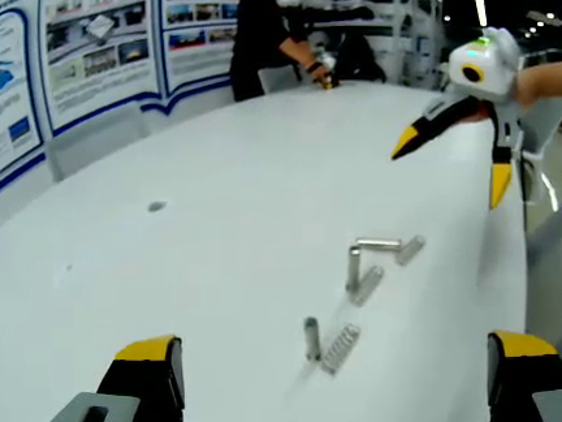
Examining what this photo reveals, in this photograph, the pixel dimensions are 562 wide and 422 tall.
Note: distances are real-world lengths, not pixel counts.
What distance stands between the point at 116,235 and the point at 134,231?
41 mm

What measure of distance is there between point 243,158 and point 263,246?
33.0 centimetres

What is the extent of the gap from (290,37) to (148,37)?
1358 mm

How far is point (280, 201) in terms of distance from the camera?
1.538 ft

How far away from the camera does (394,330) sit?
240 millimetres

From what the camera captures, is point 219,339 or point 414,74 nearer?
point 219,339

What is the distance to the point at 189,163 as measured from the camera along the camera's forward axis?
2.179ft

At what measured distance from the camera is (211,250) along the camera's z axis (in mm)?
379

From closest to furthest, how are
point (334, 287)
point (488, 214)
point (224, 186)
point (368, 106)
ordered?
point (334, 287), point (488, 214), point (224, 186), point (368, 106)

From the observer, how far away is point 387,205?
42.3 cm

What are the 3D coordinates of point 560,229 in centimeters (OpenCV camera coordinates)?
(36.6, 2.6, 22.4)

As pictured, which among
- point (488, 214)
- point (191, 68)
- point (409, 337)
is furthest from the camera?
point (191, 68)

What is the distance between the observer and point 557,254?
0.707ft

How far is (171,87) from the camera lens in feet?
6.91

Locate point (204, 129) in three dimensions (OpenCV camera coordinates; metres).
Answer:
(-0.275, -0.281, 0.919)

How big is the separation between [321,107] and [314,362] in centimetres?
99.9

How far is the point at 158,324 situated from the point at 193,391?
95 millimetres

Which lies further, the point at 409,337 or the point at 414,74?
the point at 414,74

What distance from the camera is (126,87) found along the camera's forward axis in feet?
5.82

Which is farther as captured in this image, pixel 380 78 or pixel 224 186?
pixel 380 78

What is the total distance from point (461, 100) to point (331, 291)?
0.918 feet

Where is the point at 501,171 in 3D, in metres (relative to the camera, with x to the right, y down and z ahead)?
(0.223, -0.042, 0.214)

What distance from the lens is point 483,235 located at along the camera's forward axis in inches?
12.94
